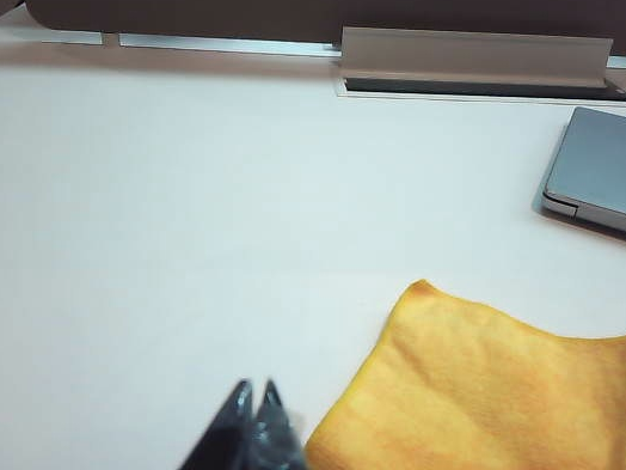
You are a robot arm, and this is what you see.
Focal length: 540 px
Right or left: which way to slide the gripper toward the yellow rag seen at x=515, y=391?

right

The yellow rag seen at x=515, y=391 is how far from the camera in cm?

26.6

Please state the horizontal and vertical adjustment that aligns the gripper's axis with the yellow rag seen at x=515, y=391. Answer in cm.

right 10.8, then down 13.8

